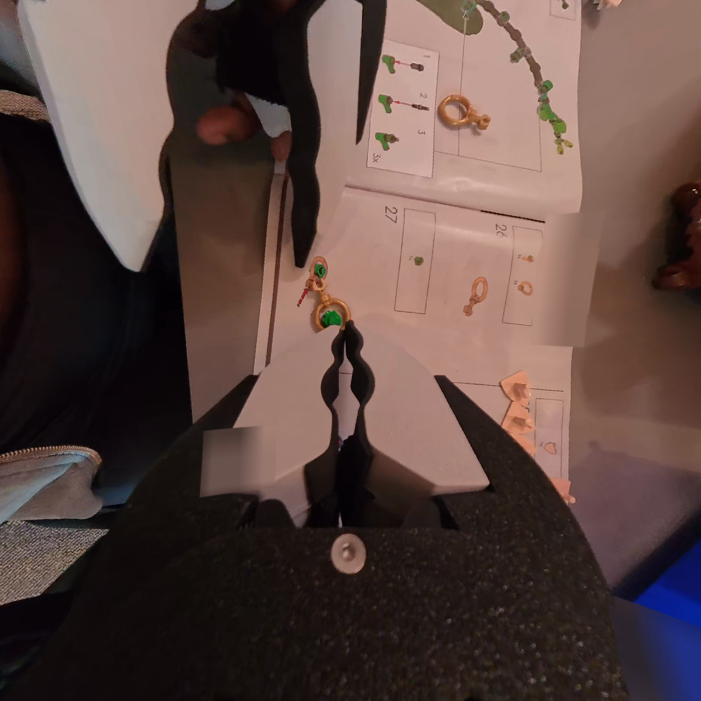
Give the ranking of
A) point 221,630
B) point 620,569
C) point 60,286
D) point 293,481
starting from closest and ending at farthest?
point 221,630 < point 293,481 < point 620,569 < point 60,286

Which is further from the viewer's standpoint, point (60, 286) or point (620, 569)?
point (60, 286)

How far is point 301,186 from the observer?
0.12m

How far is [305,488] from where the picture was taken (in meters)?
0.07

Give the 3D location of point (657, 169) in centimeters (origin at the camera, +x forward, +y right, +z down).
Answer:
(18.9, 19.7, -11.6)

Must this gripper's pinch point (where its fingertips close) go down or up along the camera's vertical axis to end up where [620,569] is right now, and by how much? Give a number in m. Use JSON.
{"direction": "down", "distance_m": 0.134}

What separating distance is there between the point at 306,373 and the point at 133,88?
0.269 ft

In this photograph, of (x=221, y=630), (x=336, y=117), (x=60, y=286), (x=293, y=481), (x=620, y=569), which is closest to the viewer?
(x=221, y=630)

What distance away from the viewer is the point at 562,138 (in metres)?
0.18

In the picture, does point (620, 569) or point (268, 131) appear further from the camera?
point (620, 569)

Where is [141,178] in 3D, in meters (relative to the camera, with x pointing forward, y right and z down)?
(0.077, -0.055, -0.045)

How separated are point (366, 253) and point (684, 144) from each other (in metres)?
0.23

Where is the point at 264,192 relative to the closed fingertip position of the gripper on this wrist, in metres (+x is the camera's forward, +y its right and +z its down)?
(0.008, -0.043, -0.071)

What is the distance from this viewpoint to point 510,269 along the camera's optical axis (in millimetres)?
166

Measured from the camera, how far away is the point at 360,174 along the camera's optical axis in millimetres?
158

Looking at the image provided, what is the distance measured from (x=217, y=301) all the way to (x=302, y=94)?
91 mm

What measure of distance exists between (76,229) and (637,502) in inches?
15.64

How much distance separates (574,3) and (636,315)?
203mm

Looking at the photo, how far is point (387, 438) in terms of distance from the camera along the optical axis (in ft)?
0.24

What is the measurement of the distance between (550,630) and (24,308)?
0.27 m

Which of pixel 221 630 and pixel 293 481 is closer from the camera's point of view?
pixel 221 630

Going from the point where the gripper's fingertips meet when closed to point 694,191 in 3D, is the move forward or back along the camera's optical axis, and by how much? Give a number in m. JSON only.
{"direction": "forward", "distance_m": 0.032}

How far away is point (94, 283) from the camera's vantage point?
0.21 metres

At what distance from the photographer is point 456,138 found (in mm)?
169

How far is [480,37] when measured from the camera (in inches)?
6.91

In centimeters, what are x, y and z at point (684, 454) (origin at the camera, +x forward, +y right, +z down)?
(17.7, 20.1, 6.3)

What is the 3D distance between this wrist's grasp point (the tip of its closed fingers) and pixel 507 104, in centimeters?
16.9
